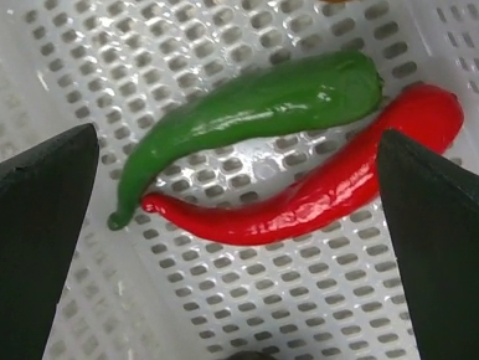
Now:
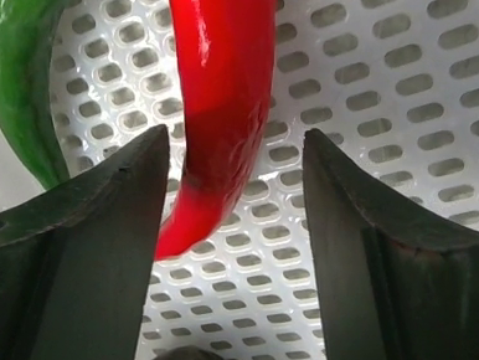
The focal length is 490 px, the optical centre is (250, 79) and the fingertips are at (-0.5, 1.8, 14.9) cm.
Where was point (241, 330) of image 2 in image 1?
[286, 335]
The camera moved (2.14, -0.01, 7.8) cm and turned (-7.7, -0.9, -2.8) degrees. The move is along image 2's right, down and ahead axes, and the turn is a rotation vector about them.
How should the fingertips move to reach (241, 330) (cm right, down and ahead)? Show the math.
Match in image 1: (286, 335)
Lens distortion: small
With the camera's turn undone = (286, 335) rotated by (7.7, 0.9, 2.8) degrees = (281, 258)
Parallax in y = 258 - 330 = -72 px
Pixels from centre = 258 - 79 = 179 px
Depth = (focal length × move down - pixels from centre × move ahead) / parallax = (490 × (-0.01) - 179 × 7.8) / (-72) = (-4.9 - 1396.2) / (-72) = -1401.1 / (-72) = 19.5 cm
Right of the camera ≈ -0.4 cm
Down from the camera ≈ 10.2 cm
Offset = (right, down, depth) - fingertips = (-0.4, 10.2, 19.5) - (-0.5, 1.8, 14.9) = (0.1, 8.4, 4.6) cm
Between the fingers? no
